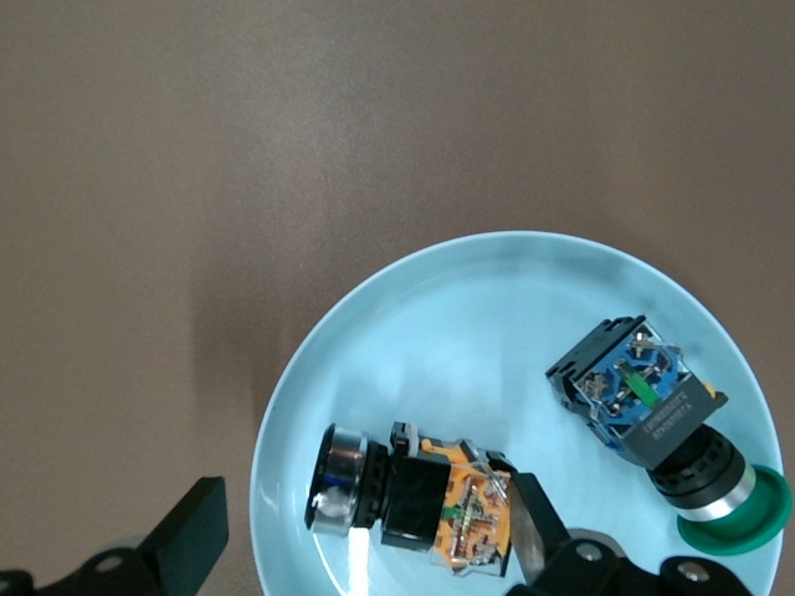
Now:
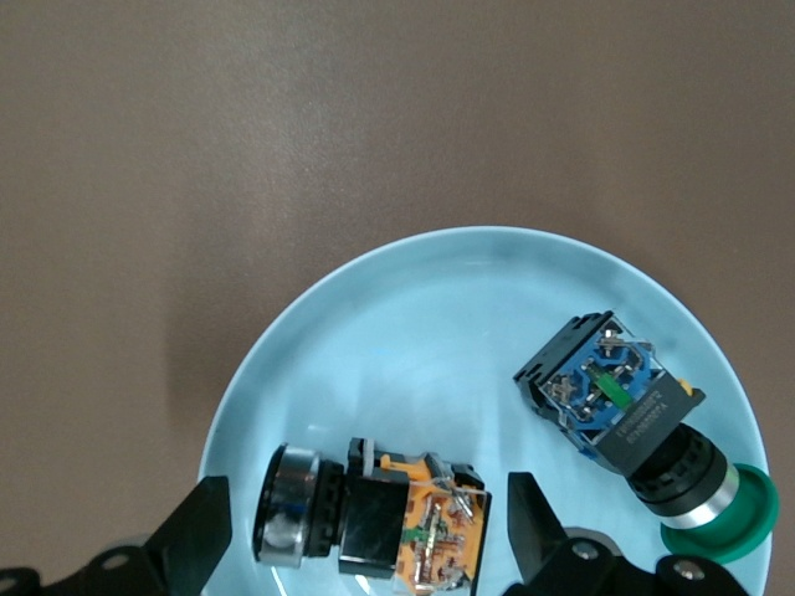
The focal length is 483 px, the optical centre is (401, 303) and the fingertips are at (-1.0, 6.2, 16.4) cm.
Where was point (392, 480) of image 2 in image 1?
[435, 461]
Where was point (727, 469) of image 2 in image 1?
[745, 469]
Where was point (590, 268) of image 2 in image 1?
[622, 274]
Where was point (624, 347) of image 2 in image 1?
[653, 349]
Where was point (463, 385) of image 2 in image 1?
[498, 378]
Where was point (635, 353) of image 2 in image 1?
[664, 356]
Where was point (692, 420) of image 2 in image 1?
[713, 421]
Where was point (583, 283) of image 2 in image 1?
[615, 288]
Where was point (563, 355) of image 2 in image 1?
[596, 355]
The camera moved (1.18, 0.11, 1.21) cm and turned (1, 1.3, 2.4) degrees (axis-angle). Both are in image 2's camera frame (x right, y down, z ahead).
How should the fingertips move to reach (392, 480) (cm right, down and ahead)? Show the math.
Same point in image 1: (435, 461)
Lens distortion: small
Corrected for the turn = (435, 461) rotated by (-1, -1.3, -2.4) degrees = (431, 469)
Disparity in x = 431 - 392 = 39 px
Pixels from centre = 431 - 401 = 30 px
Depth = (focal length × move right - pixels from centre × move ahead) / disparity = (483 × 1.18 - 30 × 1.21) / 39 = (569.94 - 36.3) / 39 = 533.64 / 39 = 13.7 cm
Right of the camera = (x - centre x) × depth / focal length = (392 - 401) × 13.7 / 483 = -0.3 cm
Down from the camera = (y - centre y) × depth / focal length = (480 - 303) × 13.7 / 483 = 5.0 cm
Offset = (right, down, depth) - fingertips = (-0.3, 5.0, 13.7) - (-1.0, 6.2, 16.4) = (0.7, -1.2, -2.7) cm
Between the fingers? maybe
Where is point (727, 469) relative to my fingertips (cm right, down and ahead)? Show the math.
Same point in image 1: (745, 469)
Lens distortion: small, but the point shifts too little to triangulate reliably
Depth by eye ≈ 14.5 cm
Right of the camera ≈ 9.9 cm
Down from the camera ≈ 5.1 cm
Offset = (right, down, depth) - fingertips = (9.9, 5.1, 14.5) - (-1.0, 6.2, 16.4) = (10.9, -1.1, -1.9) cm
Between the fingers? no
